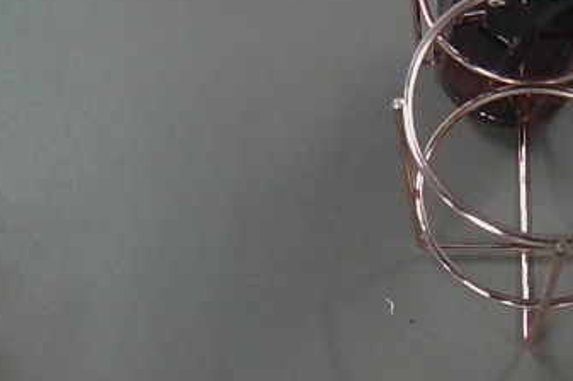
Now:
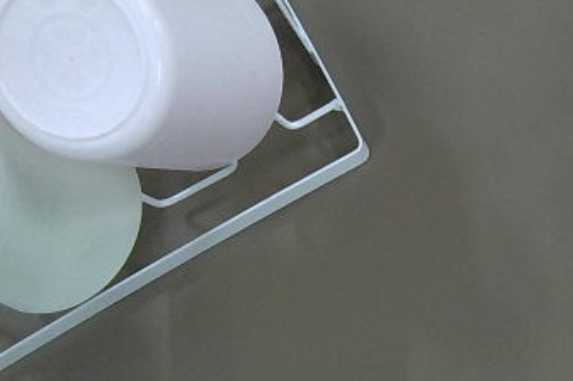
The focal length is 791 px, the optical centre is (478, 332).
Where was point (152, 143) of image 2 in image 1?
out of view
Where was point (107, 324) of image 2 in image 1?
out of view
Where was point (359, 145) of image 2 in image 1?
out of view
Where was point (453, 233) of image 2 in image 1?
out of view
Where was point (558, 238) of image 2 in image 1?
[54, 369]
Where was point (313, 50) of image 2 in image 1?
out of view
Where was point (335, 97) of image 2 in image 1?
out of view
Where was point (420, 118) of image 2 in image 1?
out of view
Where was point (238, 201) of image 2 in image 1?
out of view
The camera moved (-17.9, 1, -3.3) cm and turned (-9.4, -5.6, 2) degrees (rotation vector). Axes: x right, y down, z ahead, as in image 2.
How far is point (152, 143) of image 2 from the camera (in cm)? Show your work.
Same point in image 1: out of view, so can't triangulate
Depth by eye ~ 23.5 cm
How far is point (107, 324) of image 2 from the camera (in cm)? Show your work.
Same point in image 1: out of view, so can't triangulate
Depth by eye ~ 38.4 cm
